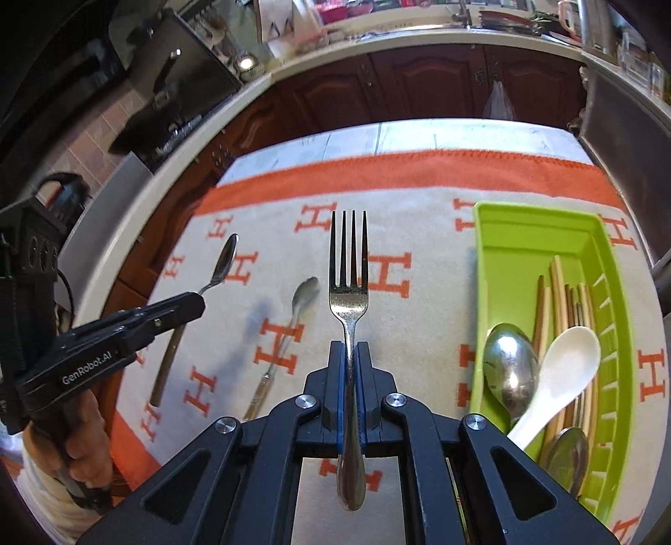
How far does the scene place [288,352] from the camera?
21.1 cm

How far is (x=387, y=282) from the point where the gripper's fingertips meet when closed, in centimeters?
9.9

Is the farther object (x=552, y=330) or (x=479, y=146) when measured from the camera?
(x=479, y=146)

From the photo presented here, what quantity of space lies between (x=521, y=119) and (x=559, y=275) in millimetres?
810

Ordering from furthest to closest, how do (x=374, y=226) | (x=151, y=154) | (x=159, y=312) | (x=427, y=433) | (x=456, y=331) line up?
(x=151, y=154) → (x=374, y=226) → (x=456, y=331) → (x=159, y=312) → (x=427, y=433)

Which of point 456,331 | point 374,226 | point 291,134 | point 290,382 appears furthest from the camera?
point 291,134

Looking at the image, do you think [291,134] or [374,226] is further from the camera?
[291,134]

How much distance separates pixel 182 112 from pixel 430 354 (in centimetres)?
98.0

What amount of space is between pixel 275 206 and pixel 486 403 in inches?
12.69

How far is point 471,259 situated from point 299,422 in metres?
0.185

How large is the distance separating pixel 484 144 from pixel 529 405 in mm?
311

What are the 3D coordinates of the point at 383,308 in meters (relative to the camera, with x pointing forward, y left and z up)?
(0.203, -0.029, -0.015)

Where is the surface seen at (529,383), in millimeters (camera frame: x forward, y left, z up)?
(125, -116, -60)

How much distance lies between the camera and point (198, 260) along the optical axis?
33.2 centimetres

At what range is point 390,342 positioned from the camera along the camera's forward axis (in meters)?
0.188

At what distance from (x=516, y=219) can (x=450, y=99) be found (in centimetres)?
76.1

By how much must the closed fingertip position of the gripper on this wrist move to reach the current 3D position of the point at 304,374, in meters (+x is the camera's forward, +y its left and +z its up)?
(0.068, 0.035, -0.032)

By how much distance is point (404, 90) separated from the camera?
64.2 cm

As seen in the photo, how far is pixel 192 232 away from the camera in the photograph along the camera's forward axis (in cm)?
38.5

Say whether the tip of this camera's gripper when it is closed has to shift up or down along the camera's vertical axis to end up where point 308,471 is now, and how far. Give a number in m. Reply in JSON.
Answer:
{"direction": "down", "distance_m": 0.100}

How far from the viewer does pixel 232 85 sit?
2.033ft

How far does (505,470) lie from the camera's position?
4.7 centimetres

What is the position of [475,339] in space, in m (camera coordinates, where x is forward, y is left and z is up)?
(0.166, -0.092, -0.036)

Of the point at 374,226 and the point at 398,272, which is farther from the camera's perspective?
the point at 374,226

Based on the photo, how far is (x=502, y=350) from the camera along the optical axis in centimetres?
14.4

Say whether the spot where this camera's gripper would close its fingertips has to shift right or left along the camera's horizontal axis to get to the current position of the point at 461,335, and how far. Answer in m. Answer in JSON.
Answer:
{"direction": "right", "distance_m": 0.082}

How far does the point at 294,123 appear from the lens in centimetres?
83.3
